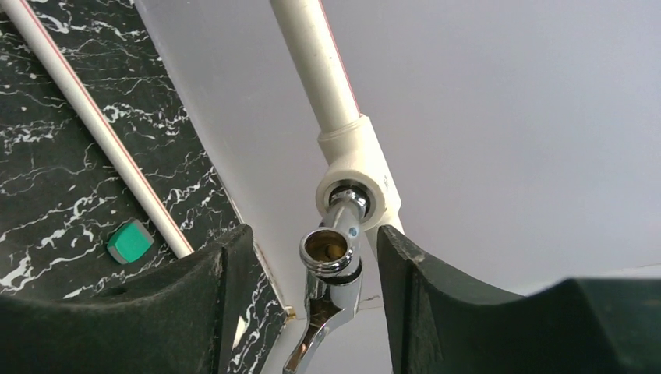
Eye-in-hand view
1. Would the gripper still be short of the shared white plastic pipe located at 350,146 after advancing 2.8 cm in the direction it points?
Yes.
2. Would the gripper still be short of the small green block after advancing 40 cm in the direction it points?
No.
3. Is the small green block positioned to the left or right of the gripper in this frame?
Left.
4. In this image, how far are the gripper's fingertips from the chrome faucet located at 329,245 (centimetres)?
1.5 cm.
